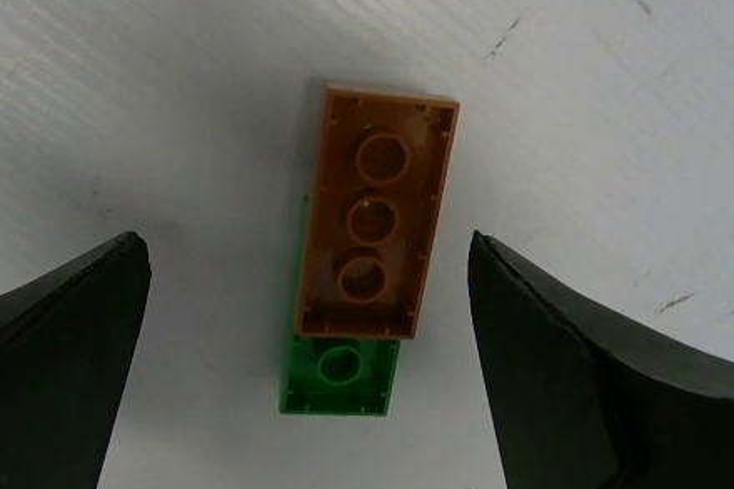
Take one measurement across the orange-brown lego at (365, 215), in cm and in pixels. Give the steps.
Actual size ~ 3.1 cm
Edges: (310, 207), (434, 225)
Apparent size = sqrt((434 - 310)**2 + (225 - 207)**2) = 125 px
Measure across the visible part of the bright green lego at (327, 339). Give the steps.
Actual size ~ 3.1 cm
Edges: (288, 335), (397, 348)
Apparent size = sqrt((397 - 288)**2 + (348 - 335)**2) = 110 px
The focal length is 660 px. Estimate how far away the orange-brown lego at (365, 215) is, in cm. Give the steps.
Depth = focal length * actual size / apparent size = 660 * 3.1 / 125 = 16.4 cm
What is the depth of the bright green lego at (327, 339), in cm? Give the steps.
Depth = focal length * actual size / apparent size = 660 * 3.1 / 110 = 18.6 cm
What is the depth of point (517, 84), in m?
0.177
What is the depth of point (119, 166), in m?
0.169
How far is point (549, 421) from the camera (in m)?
0.095
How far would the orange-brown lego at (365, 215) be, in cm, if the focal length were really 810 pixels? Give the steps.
Depth = focal length * actual size / apparent size = 810 * 3.1 / 125 = 20.1 cm
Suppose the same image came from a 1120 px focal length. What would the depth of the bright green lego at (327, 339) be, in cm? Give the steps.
Depth = focal length * actual size / apparent size = 1120 * 3.1 / 110 = 31.6 cm
